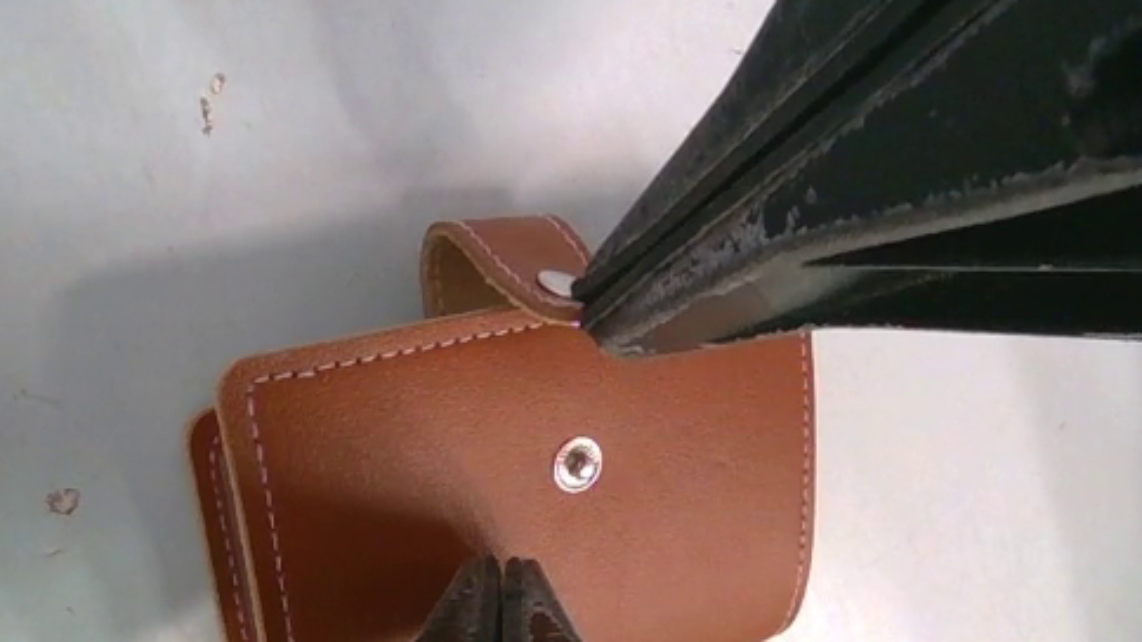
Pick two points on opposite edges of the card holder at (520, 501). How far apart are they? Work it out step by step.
True span ≈ 10.3 cm
Opposite edges: (202, 509), (816, 420)
Span in the image = √((816 − 202)² + (509 − 420)²) = 620 px
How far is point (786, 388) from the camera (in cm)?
17.2
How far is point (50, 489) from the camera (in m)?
0.138
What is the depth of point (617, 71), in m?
0.174
